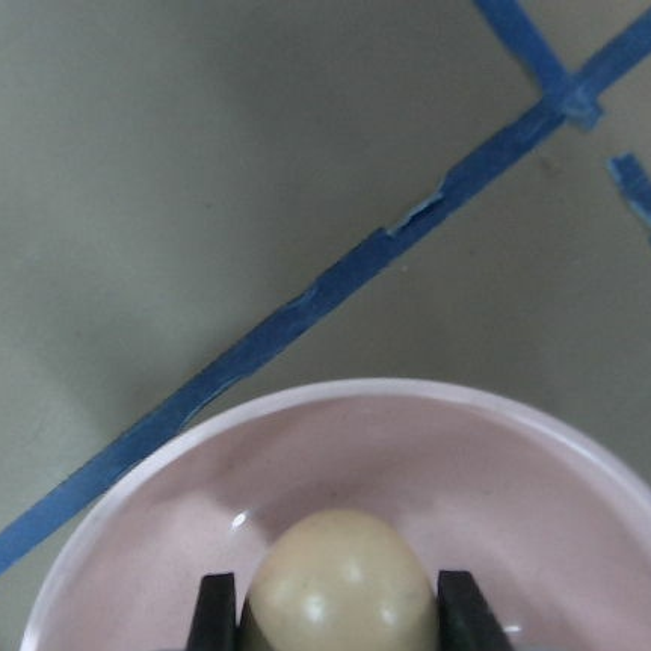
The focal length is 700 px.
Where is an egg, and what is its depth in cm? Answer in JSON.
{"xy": [339, 623], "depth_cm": 14.0}
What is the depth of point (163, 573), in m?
0.20
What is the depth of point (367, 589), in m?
0.14
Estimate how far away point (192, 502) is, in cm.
19.4
